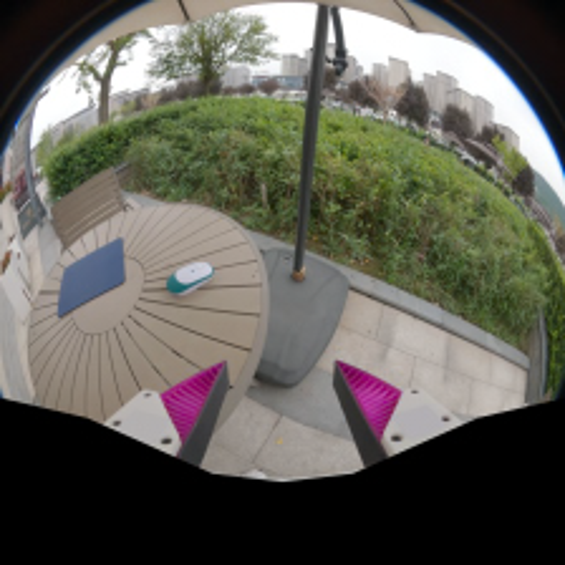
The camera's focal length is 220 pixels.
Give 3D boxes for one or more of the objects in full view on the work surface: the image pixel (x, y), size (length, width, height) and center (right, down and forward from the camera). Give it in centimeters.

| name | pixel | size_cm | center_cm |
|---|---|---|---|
| white and teal mouse | [190, 278] | [10.1, 5.6, 2.9] | [-18.8, -0.5, 42.6] |

